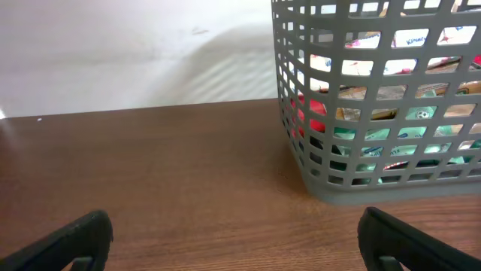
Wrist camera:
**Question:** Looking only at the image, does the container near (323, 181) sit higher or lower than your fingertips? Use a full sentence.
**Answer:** The container near (323, 181) is higher in the image.

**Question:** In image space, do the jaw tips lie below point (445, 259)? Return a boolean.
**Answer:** False.

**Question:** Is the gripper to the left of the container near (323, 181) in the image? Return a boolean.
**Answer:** true

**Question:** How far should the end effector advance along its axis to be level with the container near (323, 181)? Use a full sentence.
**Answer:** The remaining forward travel before the fingers are even with the container near (323, 181) is 17.1 centimeters.

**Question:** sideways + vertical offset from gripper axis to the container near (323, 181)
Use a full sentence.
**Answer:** To line the gripper up with the container near (323, 181) in its own frame, it should move 9.9 centimeters right and 10.7 centimeters down.

